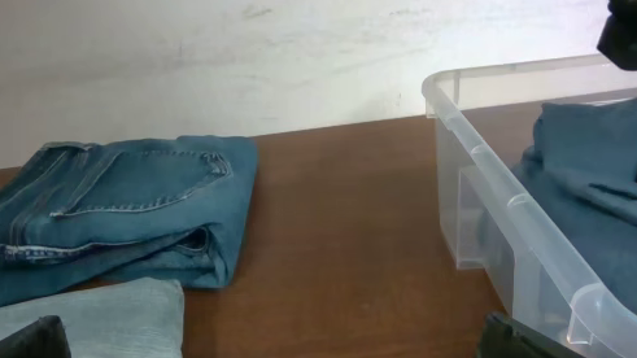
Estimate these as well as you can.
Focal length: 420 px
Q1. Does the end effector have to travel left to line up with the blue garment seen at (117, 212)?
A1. Yes.

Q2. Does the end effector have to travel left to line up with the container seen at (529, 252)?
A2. No.

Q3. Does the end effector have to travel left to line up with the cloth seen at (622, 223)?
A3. No.

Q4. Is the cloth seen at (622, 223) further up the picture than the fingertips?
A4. Yes.

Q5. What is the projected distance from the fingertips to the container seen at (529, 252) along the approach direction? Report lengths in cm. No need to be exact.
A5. 8 cm.

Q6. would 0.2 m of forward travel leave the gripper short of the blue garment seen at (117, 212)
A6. Yes.

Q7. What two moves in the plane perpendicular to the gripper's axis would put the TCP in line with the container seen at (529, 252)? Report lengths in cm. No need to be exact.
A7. Right by 11 cm; down by 3 cm.

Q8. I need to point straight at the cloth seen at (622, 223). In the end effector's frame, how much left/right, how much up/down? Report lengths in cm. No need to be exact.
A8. Right by 20 cm; down by 5 cm.

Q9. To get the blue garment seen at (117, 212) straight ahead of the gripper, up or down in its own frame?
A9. Down.

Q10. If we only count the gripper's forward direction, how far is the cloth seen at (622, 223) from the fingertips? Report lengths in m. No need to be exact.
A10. 0.14 m.

